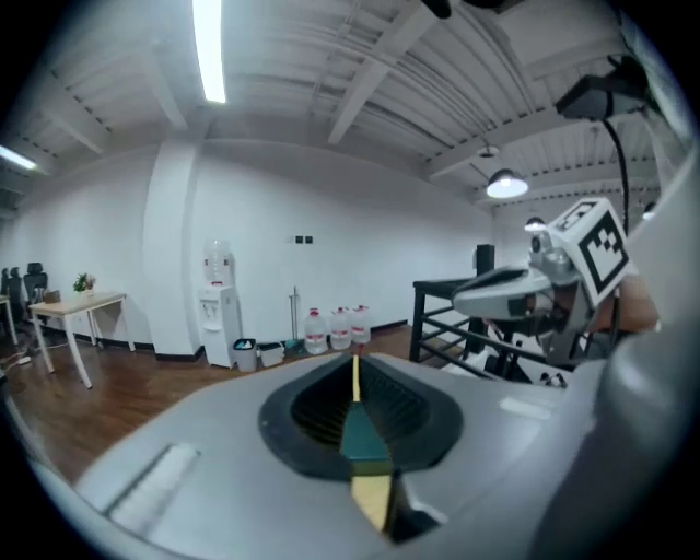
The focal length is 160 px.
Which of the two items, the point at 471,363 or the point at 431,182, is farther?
the point at 431,182

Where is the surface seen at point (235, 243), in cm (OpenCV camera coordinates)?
(-121.8, -34.5, 151.4)

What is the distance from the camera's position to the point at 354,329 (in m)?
1.957

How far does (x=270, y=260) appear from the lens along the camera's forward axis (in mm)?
1684

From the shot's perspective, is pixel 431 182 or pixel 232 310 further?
pixel 431 182

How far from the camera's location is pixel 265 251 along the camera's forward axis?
5.415 feet

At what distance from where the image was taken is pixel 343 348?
74.53 inches

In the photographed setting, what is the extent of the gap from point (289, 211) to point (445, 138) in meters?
2.269

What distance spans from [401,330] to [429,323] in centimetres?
155.3

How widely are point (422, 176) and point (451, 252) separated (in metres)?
1.447

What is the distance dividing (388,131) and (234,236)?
2.249 m

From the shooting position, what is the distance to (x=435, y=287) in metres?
0.846

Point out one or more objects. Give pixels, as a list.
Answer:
- box [363, 438]

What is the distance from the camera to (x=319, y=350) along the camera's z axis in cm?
177.3

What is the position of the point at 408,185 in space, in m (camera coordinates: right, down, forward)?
(0.870, -1.387, 2.264)

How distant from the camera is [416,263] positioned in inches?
96.70

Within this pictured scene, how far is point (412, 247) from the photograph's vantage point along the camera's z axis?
7.889ft
